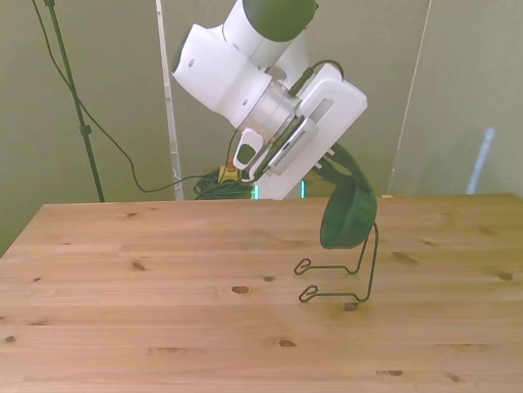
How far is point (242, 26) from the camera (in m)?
0.540
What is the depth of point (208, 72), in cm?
52.4
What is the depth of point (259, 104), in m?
0.535
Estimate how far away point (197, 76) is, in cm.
52.9
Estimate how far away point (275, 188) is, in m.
0.623
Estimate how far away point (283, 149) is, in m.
0.590
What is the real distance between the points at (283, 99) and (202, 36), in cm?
13.4
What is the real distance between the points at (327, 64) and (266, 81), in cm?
8.2
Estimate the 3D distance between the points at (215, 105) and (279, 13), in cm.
13.7
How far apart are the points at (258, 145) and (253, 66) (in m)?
0.104
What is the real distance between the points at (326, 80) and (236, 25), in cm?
14.6
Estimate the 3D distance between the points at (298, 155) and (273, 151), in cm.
3.6
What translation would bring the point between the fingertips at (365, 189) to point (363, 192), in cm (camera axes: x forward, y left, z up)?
-0.8, 0.6, -0.5
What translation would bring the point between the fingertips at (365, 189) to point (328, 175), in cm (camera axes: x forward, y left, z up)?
-1.3, 6.0, 2.0
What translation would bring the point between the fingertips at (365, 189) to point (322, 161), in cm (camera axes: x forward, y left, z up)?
-2.3, 7.1, 3.8
